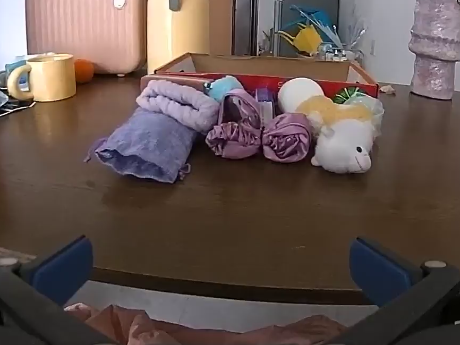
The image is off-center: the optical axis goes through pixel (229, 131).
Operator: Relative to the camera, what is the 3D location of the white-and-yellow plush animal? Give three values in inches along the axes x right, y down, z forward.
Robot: (5.0, 0.0, 15.7)
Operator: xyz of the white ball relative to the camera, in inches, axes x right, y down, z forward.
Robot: (4.0, -2.8, 20.2)
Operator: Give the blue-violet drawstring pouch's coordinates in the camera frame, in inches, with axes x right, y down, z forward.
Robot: (-2.9, 0.3, 15.1)
